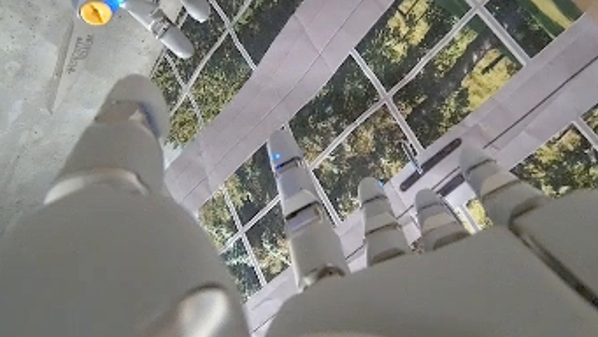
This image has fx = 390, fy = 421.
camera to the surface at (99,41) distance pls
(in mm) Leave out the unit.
1049
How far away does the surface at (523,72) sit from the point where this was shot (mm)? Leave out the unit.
555
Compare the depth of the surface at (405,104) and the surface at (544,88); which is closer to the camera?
surface at (544,88)
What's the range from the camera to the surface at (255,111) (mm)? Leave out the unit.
879
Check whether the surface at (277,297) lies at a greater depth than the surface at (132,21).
No
